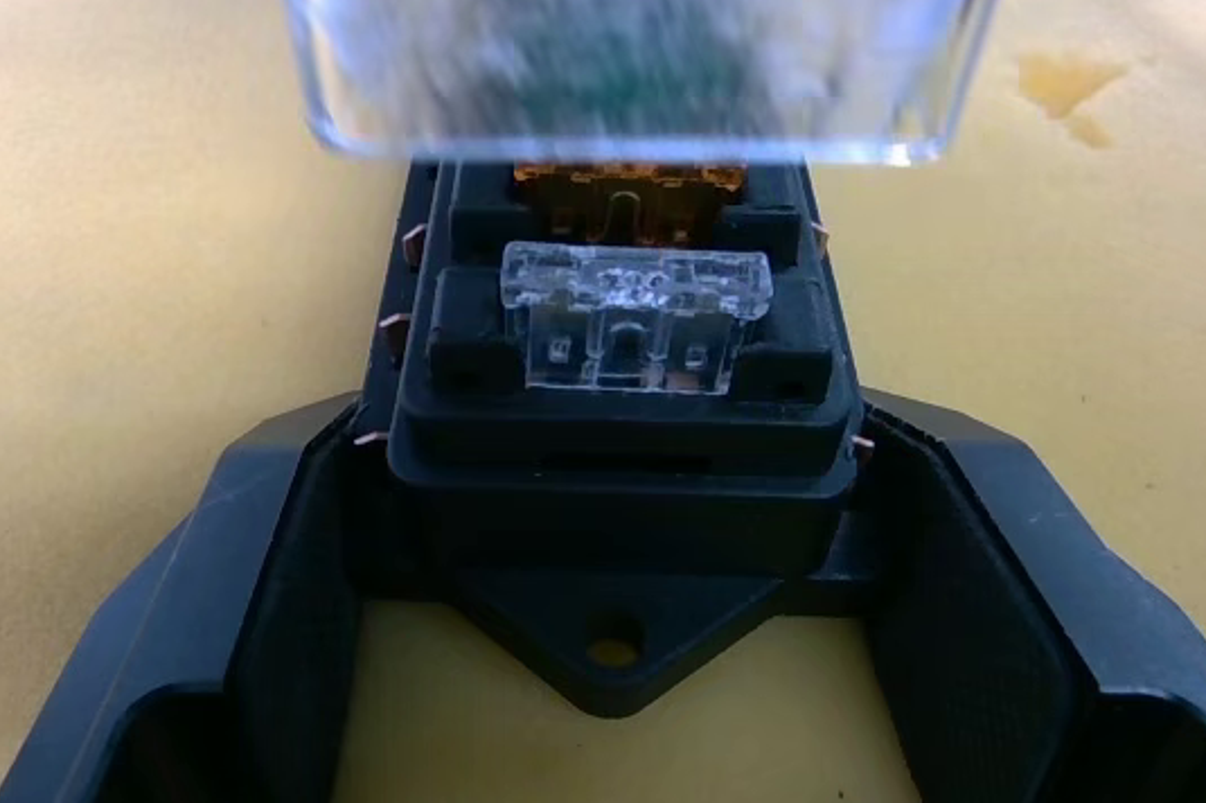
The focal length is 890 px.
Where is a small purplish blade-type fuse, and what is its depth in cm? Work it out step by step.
Position in the image: (600, 316)
Edge pixels: (506, 313), (756, 324)
Size in pixels = √((756 - 506)² + (324 - 313)²) = 250 px
Physical size ≈ 2.1 cm
Depth = focal length × physical size / size in pixels = 890 × 2.1 / 250 = 7.5 cm
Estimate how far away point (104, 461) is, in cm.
10.2
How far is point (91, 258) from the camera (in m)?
0.126
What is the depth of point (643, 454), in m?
0.075
